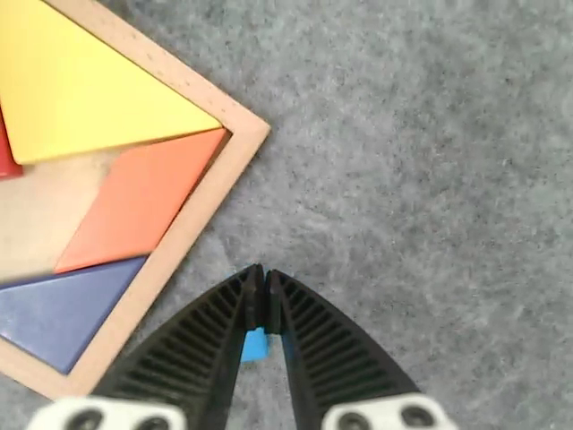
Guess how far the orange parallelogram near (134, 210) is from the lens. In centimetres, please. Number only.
14.5
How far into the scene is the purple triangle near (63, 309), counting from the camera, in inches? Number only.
5.6
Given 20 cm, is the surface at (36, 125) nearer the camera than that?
yes
